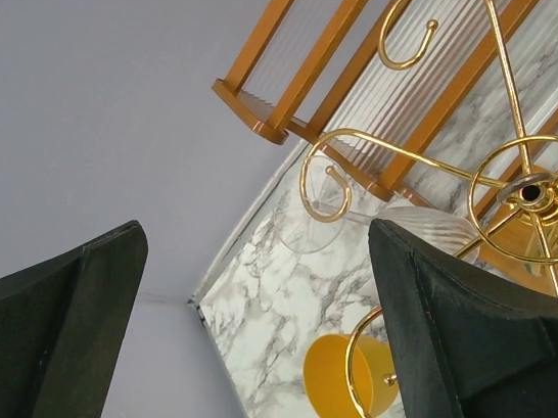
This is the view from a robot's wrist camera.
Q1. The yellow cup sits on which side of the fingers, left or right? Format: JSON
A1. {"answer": "right"}

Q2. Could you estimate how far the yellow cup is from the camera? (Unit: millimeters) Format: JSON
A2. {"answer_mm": 421}

